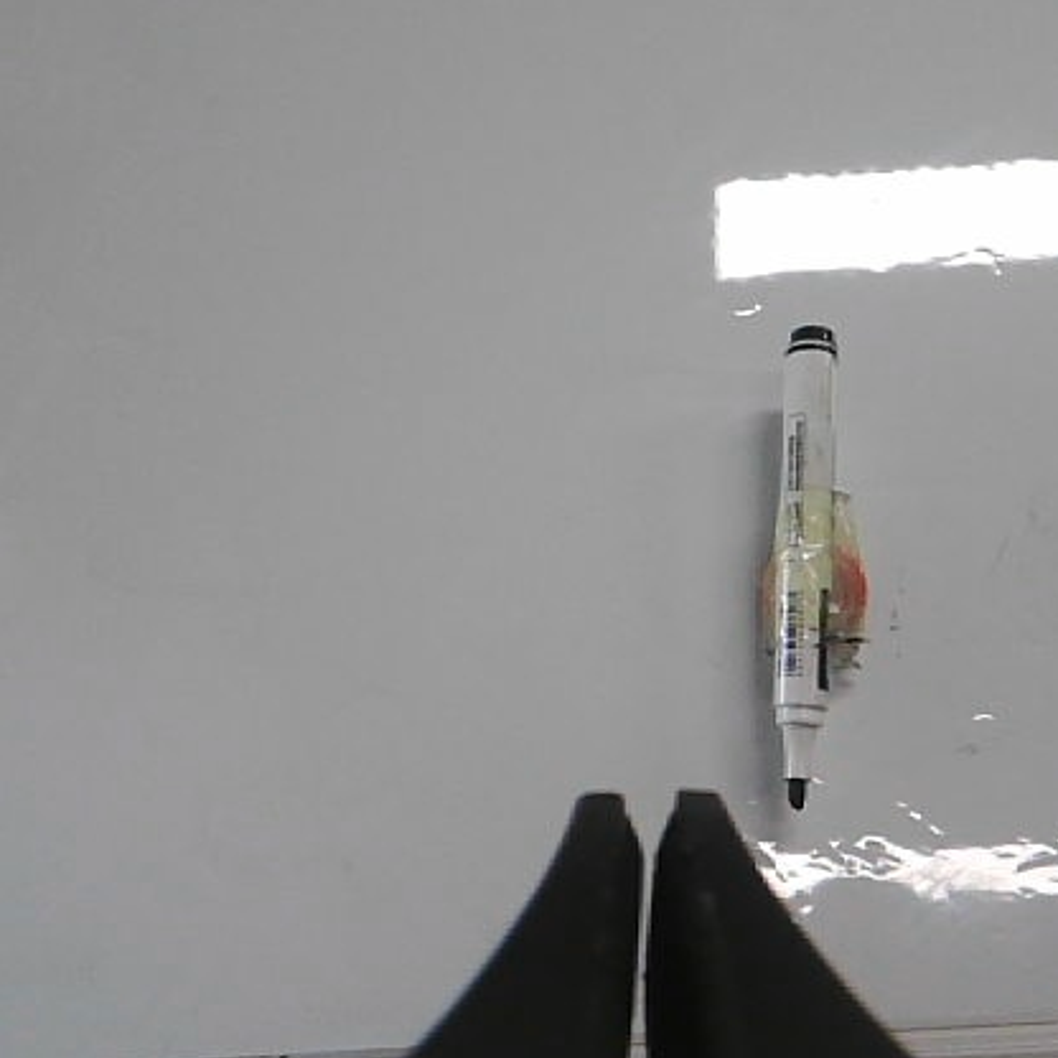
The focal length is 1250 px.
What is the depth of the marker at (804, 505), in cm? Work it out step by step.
Real span ≈ 13.7 cm
Endpoints: (801, 807), (806, 326)
Apparent span = sqrt((806 - 801)^2 + (807 - 326)^2) = 481 px
Depth = focal length * real span / apparent span = 1250 * 13.7 / 481 = 35.6 cm
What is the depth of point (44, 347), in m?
0.386
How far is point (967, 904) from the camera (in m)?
0.333
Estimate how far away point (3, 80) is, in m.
0.424
